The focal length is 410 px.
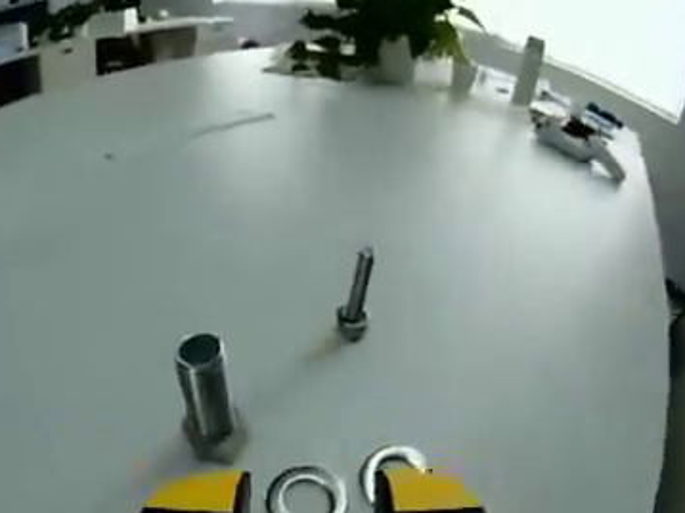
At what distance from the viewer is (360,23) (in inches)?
30.60

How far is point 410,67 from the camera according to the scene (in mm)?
870

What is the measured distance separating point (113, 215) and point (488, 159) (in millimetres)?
490

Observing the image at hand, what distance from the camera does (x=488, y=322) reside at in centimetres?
27.0

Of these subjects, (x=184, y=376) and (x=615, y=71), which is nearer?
(x=184, y=376)

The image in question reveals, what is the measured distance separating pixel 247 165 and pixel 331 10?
3.149m

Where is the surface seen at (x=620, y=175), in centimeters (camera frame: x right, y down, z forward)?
(53.6, -16.6, 63.2)

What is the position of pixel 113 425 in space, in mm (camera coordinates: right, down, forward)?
(-113, 83, 166)

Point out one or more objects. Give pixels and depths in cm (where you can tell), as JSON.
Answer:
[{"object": "thick grey threaded stud", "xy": [205, 387], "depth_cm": 13.6}, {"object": "flat silver metal ring washer", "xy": [307, 502]}]

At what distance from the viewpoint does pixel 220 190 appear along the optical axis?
14.47 inches

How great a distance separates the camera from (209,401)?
0.462 feet

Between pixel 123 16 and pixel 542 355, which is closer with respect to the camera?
pixel 542 355

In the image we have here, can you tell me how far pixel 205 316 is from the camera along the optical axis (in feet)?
0.776

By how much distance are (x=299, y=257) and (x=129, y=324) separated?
131 mm

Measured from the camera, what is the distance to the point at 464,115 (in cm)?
75.6

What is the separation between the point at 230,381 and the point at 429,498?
0.462ft

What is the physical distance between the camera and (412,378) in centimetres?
22.2

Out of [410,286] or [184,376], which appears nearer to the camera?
[184,376]
